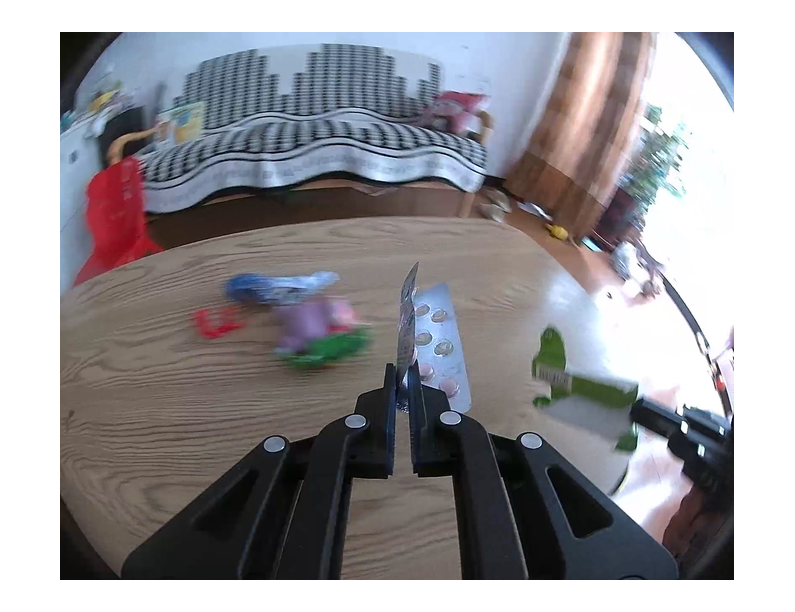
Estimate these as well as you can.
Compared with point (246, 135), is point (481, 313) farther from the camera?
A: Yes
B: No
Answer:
B
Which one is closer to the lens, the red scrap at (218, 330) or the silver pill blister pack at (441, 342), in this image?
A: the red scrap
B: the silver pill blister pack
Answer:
B
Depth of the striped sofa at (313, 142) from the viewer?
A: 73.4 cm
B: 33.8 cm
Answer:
A
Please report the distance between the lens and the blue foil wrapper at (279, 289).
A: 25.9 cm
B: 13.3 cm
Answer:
A
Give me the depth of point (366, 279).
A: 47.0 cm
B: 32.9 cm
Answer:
B
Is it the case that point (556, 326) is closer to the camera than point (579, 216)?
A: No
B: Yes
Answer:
B
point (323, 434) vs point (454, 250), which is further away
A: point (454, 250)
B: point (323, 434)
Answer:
A
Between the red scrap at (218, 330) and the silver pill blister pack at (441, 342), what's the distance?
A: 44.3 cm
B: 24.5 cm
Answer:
B
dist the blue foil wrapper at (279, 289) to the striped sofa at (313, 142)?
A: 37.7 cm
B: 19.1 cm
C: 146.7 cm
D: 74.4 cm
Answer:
D
